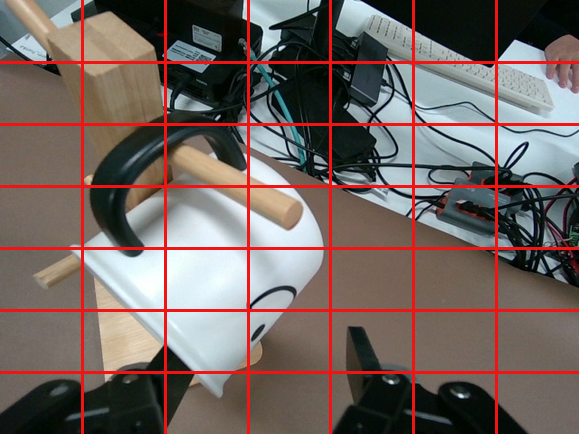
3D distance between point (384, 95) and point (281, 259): 24.5 inches
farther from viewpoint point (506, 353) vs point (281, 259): point (506, 353)
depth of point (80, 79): 4.5 inches
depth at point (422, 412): 4.0 inches
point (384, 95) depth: 27.0 inches
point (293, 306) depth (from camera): 17.1 inches
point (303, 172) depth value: 21.8 inches
